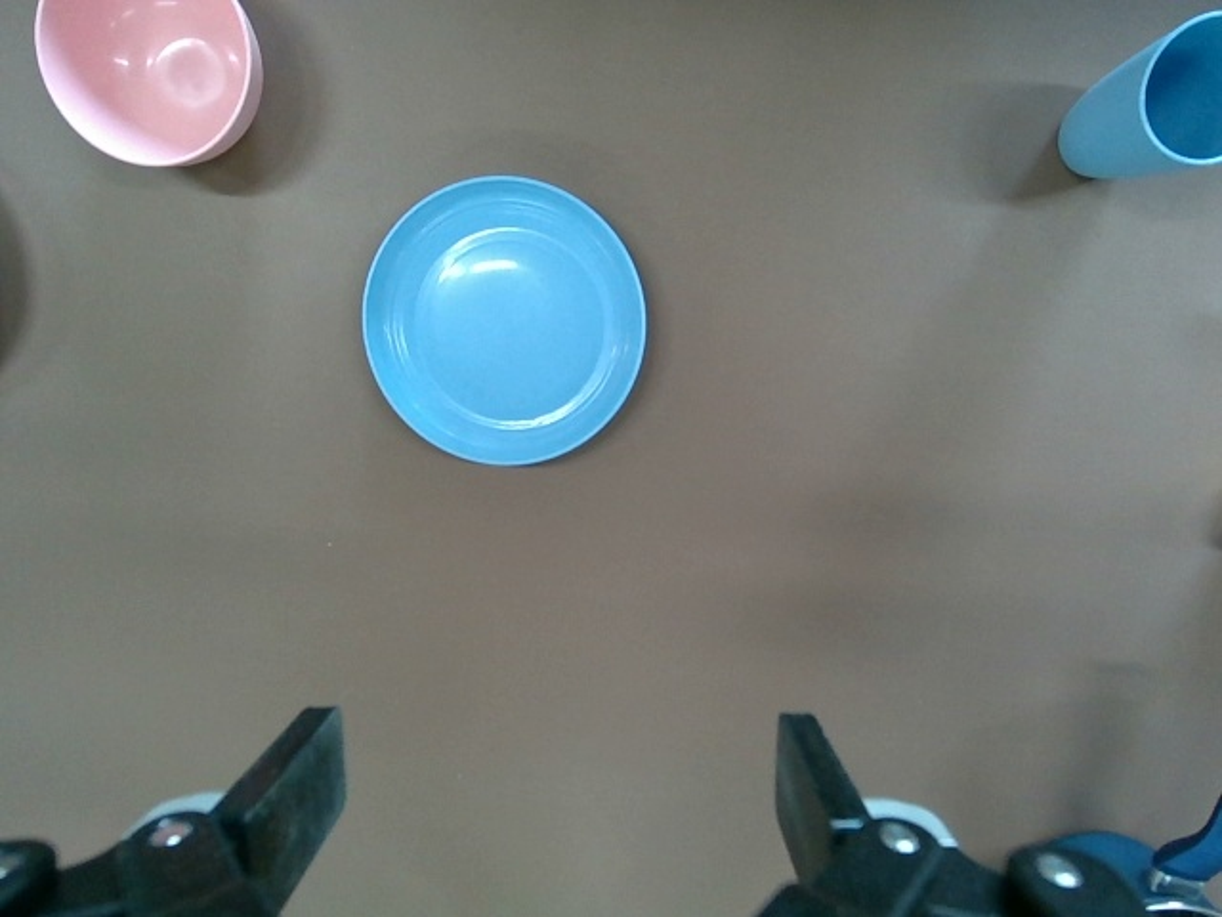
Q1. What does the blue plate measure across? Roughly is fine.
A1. 8 inches

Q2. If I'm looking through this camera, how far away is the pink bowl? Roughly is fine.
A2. 20 inches

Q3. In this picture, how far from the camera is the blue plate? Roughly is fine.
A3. 21 inches

